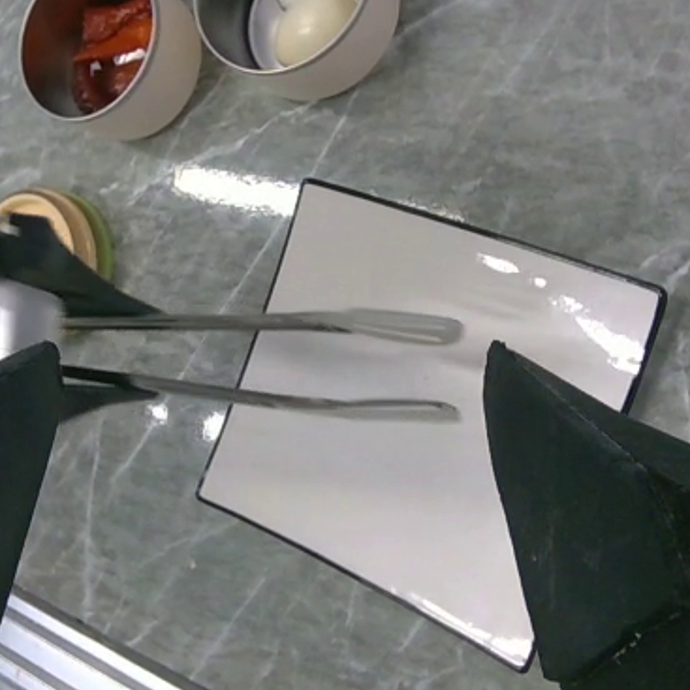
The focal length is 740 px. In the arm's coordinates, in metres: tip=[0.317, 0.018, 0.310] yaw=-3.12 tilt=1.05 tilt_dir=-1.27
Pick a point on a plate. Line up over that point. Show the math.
Plate: pixel (395, 501)
Going straight down, the gripper lands at: (515, 355)
Error right in the picture ≈ -0.067 m
Error up in the picture ≈ -0.085 m
Picture right, in the arm's axes = (cos(yaw), sin(yaw)) = (cos(-3.12), sin(-3.12)) = (-1.000, -0.022)
Picture up, in the arm's axes = (-sin(yaw), cos(yaw)) = (0.022, -1.000)
Move = error right * picture right + error up * picture up = -0.067 * (-1.000, -0.022) + (-0.085) * (0.022, -1.000) = (0.065, 0.086) m
Target = tip + move = (0.317, 0.018) + (0.065, 0.086) = (0.382, 0.104) m
Length of the move = sqrt(0.065^2 + 0.086^2) = 0.108 m
Lined up already (within 0.02 m)? 0.108 >= 0.02, so no
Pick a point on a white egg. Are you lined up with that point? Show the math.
White egg: pixel (314, 19)
Going straight down, the gripper lands at: (515, 355)
Error right in the picture ≈ -0.103 m
Error up in the picture ≈ 0.198 m
Picture right, in the arm's axes = (cos(yaw), sin(yaw)) = (cos(-3.12), sin(-3.12)) = (-1.000, -0.022)
Picture up, in the arm's axes = (-sin(yaw), cos(yaw)) = (0.022, -1.000)
Move = error right * picture right + error up * picture up = -0.103 * (-1.000, -0.022) + 0.198 * (0.022, -1.000) = (0.107, -0.196) m
Target = tip + move = (0.317, 0.018) + (0.107, -0.196) = (0.424, -0.178) m
Length of the move = sqrt(0.107^2 + (-0.196)^2) = 0.223 m
Lined up (within 0.02 m)? 0.223 >= 0.02, so no
